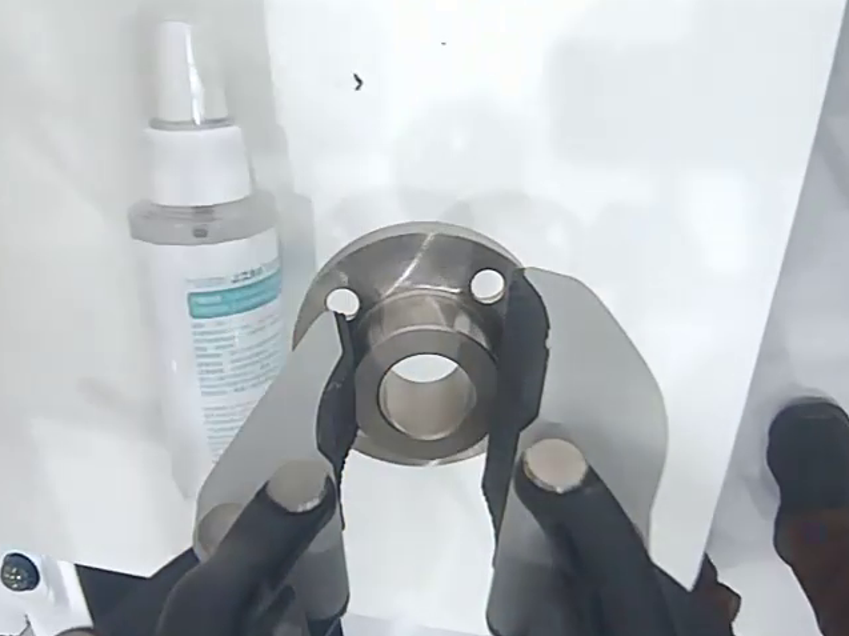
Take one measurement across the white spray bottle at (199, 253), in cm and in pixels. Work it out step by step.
Physical size: about 3.6 cm
Edges: (141, 265), (279, 239)
Size in pixels = sqrt((279 - 141)^2 + (265 - 239)^2) = 140 px
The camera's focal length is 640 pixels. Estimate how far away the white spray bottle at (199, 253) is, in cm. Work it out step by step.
Distance from the camera = focal length * physical size / size in pixels = 640 * 3.6 / 140 = 16.5 cm
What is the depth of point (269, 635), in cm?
7.4
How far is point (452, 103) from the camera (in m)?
0.17
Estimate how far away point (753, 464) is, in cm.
89.2
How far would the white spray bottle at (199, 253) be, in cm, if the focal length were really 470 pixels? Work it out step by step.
Distance from the camera = focal length * physical size / size in pixels = 470 * 3.6 / 140 = 12.1 cm
